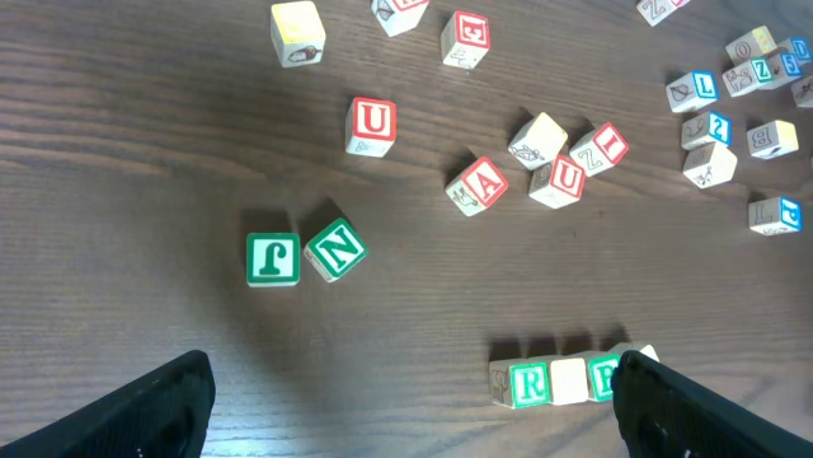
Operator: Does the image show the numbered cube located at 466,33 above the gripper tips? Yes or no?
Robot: Yes.
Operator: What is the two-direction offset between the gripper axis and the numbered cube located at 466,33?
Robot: 4.6cm right / 6.8cm up.
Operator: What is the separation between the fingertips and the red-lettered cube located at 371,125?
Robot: About 21.9cm.
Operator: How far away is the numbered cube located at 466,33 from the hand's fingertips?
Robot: About 30.5cm.
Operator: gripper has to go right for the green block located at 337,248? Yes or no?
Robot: No.
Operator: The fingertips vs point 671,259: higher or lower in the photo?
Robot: Lower.
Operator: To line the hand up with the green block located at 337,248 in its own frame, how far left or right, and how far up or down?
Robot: 4.5cm left / 5.4cm down.
